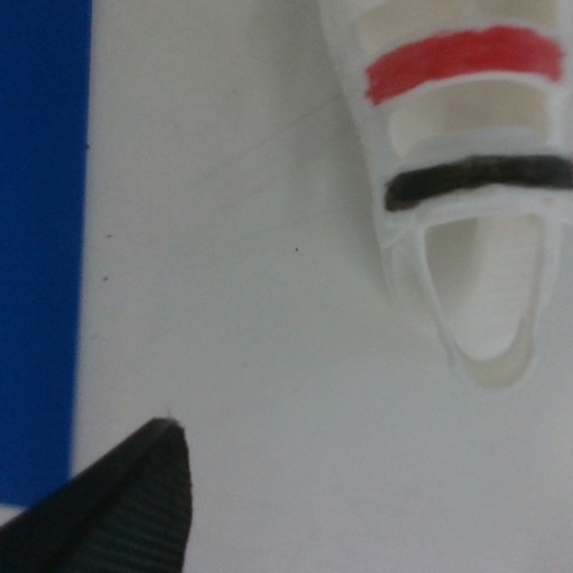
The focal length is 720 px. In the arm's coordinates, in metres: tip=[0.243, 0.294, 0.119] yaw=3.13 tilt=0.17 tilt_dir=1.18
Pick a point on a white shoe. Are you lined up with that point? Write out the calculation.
White shoe: at (470, 175)
Going straight down, the gripper lands at: (412, 267)
Gap right in the image ≈ 0.010 m
Gap up in the image ≈ 0.035 m
Image right, in the arm's axes = (cos(yaw), sin(yaw)) = (cos(3.13), sin(3.13)) = (-1.000, 0.012)
Image up, in the arm's axes = (-sin(yaw), cos(yaw)) = (-0.012, -1.000)
Move = gap right * image right + gap up * image up = 0.010 * (-1.000, 0.012) + 0.035 * (-0.012, -1.000) = (-0.010, -0.035) m
New position = tip + move = (0.243, 0.294) + (-0.010, -0.035) = (0.233, 0.259) m
Distance to move = sqrt((-0.010)^2 + (-0.035)^2) = 0.036 m
Lined up (within 0.02 m)? 0.036 >= 0.02, so no
